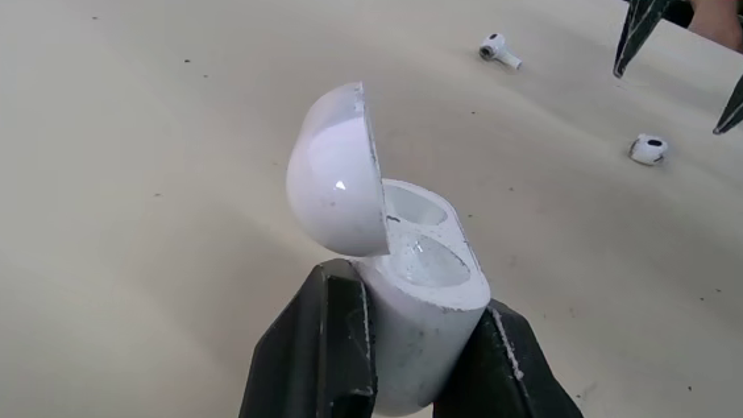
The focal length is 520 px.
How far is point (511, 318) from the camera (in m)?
0.076
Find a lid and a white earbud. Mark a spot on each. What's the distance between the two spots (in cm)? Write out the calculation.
Lid: pixel (335, 190), depth ≈ 6.5 cm
White earbud: pixel (648, 149), depth ≈ 25.3 cm
Offset in the image plane ≈ 15.7 cm
Depth offset = 25.3 - 6.5 = 18.8 cm
Straight-line distance = √(offset in the image plane² + depth offset²) = √(15.7² + 18.8²) = 24.5 cm
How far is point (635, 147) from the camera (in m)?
0.258
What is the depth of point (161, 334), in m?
0.118
